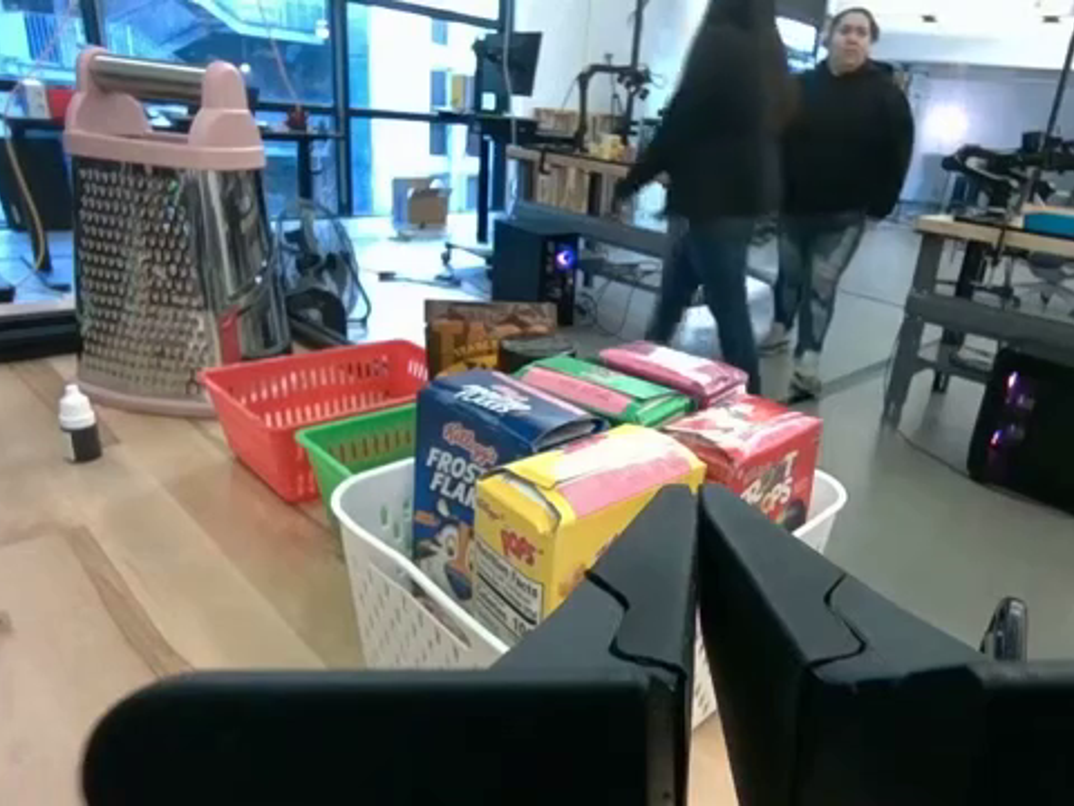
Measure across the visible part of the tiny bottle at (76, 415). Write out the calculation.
Real size ≈ 4.7 cm
Endpoints: (71, 385), (85, 460)
Size in the image = √((85 − 71)² + (460 − 385)²) = 76 px
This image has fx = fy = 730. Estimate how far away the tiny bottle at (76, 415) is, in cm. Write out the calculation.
Depth = focal length × real size ÷ size in the image = 730 × 4.7 ÷ 76 = 45.1 cm
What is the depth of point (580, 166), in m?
3.214
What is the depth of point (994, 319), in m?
2.027
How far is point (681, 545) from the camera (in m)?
0.082
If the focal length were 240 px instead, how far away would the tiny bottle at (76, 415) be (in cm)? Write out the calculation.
Depth = focal length × real size ÷ size in the image = 240 × 4.7 ÷ 76 = 14.8 cm
